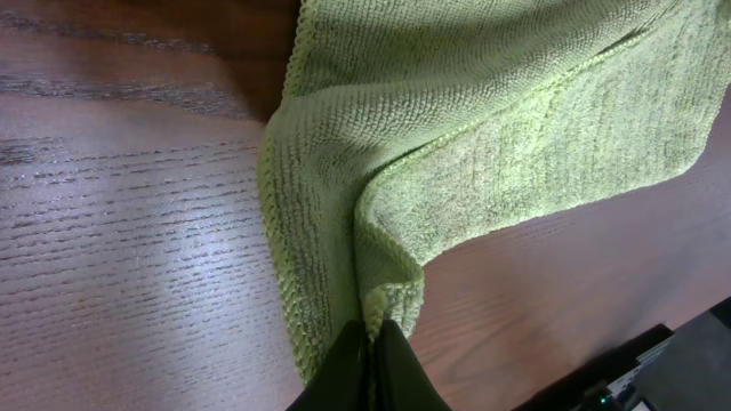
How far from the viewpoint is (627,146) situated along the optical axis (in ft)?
0.679

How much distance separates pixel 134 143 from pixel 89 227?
0.102ft

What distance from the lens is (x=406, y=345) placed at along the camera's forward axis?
77 millimetres

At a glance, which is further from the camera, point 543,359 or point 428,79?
point 543,359

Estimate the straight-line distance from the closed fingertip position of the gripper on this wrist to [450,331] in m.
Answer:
0.183

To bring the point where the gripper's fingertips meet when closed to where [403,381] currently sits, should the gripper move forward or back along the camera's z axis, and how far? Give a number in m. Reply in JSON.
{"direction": "back", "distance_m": 0.033}

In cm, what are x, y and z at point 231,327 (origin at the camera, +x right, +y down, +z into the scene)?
(-6.0, 5.3, 16.2)

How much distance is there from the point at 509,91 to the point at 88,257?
15.7cm

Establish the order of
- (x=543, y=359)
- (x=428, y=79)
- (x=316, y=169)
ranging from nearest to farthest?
1. (x=316, y=169)
2. (x=428, y=79)
3. (x=543, y=359)

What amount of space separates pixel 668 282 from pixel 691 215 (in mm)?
145

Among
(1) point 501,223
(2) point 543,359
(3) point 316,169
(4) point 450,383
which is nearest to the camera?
(3) point 316,169

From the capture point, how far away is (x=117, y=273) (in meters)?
0.125

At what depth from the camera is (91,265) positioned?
11.9 centimetres

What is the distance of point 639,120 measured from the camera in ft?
0.663

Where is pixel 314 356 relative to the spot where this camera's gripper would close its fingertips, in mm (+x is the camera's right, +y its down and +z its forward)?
(-13, 4, -3)

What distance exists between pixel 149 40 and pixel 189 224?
5.9 cm

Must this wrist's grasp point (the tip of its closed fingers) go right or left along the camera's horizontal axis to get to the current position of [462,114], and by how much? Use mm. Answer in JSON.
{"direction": "right", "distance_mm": 34}

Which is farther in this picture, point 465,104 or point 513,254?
point 513,254

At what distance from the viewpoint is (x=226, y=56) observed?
0.347 ft

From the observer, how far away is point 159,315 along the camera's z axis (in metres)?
0.142

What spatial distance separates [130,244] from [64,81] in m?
0.053

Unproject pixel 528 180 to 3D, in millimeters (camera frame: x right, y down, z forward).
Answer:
(80, -13, 185)

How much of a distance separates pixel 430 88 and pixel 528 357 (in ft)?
1.121

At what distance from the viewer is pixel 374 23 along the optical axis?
0.380 ft

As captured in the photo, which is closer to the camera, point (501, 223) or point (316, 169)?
point (316, 169)

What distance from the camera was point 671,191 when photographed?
30.8 cm

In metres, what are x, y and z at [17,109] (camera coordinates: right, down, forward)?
(-0.087, -0.024, 0.091)
